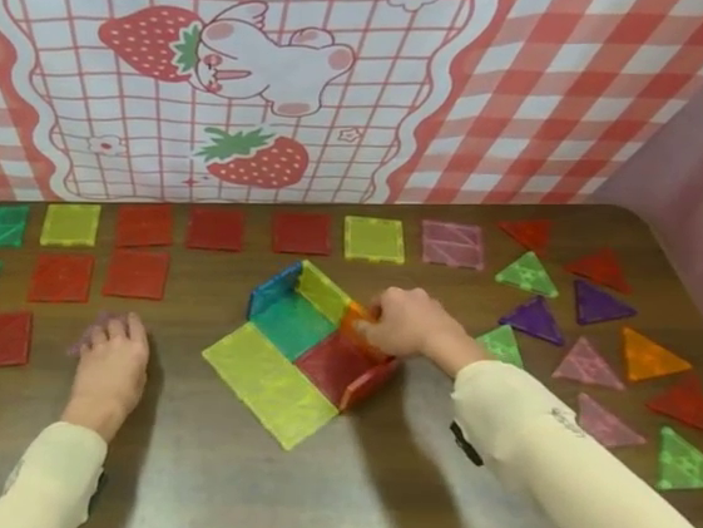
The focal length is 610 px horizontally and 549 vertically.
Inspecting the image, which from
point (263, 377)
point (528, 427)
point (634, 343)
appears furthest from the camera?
point (634, 343)

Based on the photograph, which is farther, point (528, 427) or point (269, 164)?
point (269, 164)

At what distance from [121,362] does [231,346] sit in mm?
159

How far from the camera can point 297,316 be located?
2.524 ft

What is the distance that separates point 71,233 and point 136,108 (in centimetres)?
24.6

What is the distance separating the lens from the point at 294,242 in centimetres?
82.3

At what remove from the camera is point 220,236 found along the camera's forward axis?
31.96 inches

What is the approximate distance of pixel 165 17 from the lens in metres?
0.512

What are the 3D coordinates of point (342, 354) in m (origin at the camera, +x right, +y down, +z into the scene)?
(-0.013, 0.112, 0.733)

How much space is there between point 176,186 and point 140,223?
0.078 metres

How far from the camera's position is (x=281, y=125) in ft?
2.250

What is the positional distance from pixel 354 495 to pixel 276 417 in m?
0.107

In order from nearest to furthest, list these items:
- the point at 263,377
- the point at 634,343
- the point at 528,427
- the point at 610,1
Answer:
the point at 528,427 → the point at 610,1 → the point at 263,377 → the point at 634,343

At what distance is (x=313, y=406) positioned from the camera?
701 mm

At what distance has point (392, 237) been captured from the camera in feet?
2.811

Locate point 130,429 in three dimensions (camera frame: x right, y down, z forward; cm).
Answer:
(-23.6, 20.0, 65.1)

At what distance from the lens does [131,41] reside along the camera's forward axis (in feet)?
1.768

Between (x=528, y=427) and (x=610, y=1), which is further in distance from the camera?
(x=610, y=1)

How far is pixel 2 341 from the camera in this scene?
0.664 metres

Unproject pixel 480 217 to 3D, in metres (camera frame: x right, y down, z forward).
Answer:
(0.170, -0.074, 0.909)

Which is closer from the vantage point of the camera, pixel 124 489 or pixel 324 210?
pixel 124 489

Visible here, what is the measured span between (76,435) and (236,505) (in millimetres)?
200

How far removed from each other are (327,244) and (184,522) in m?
0.399
